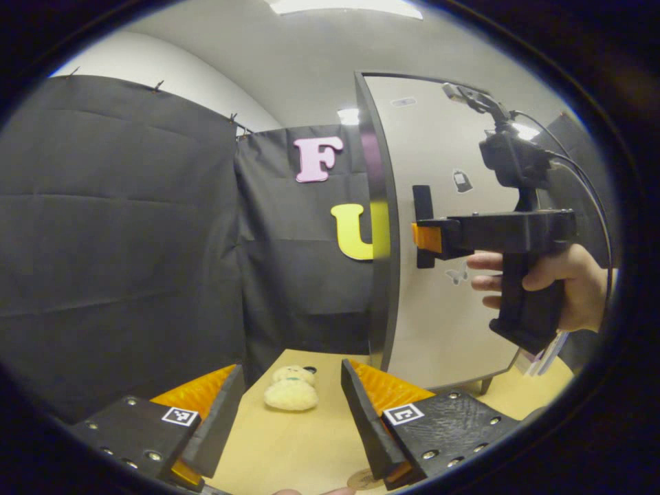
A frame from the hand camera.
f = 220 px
(1) What's the camera depth reading for the door handle at x=422, y=202? Tell me briefly.
Solution: 424 millimeters from the camera.
(2) Can you tell if the small cream plush toy at x=291, y=389 is more than 900 millimeters away from the camera? Answer yes or no.
Solution: no
(3) Are the camera and the spot at x=276, y=309 more than 900 millimeters apart? Answer yes or no.
Solution: yes
(4) Give me the depth of the spot at x=131, y=248. Answer in a sentence.
Solution: It's roughly 714 millimeters from the lens.
(5) How far does the spot at x=407, y=214 lie from the point of view of this shot? Tell me briefly.
Solution: 435 millimeters from the camera.
(6) Please report the distance between the lens and the spot at x=306, y=208. Tell me briefly.
Solution: Roughly 1496 millimeters from the viewpoint.
